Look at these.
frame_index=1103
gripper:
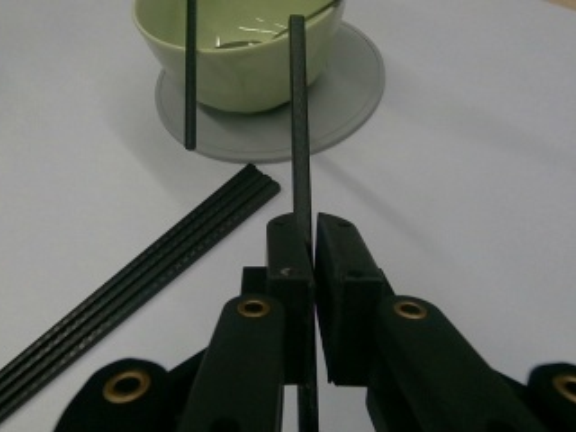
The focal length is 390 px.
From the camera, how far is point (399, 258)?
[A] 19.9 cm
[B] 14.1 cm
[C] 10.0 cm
[A]
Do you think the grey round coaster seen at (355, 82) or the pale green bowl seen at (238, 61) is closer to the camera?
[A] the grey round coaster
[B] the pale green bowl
[B]
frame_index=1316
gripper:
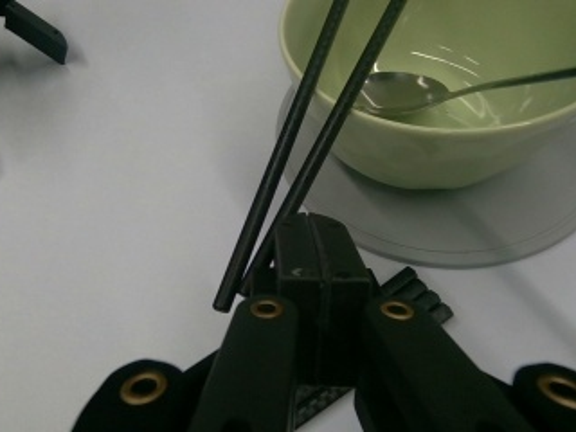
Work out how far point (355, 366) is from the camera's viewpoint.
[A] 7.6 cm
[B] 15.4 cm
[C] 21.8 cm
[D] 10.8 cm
[A]
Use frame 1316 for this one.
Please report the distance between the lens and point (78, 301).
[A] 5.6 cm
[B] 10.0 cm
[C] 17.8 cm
[C]
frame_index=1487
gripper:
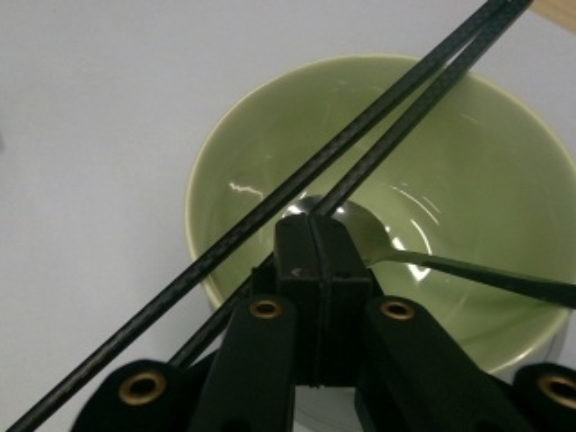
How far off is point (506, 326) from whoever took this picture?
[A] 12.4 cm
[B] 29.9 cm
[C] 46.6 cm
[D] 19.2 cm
[A]
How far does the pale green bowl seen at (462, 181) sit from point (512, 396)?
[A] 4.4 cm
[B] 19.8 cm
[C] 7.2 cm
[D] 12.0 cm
[D]
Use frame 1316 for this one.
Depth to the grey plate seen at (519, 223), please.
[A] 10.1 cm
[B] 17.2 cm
[B]
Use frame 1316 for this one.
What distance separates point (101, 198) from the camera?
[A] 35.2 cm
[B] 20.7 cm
[B]
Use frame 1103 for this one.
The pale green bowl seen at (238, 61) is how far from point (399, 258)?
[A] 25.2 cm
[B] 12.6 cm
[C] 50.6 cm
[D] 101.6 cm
[B]
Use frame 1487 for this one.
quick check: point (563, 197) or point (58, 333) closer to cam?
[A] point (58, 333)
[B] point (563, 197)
[B]
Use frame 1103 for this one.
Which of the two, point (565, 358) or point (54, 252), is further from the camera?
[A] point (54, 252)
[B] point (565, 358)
[A]
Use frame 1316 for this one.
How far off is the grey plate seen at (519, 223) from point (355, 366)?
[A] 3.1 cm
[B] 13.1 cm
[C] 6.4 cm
[B]
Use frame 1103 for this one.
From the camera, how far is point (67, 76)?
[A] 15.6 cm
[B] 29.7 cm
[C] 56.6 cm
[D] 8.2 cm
[B]
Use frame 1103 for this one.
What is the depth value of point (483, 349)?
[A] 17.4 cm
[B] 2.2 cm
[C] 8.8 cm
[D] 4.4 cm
[A]
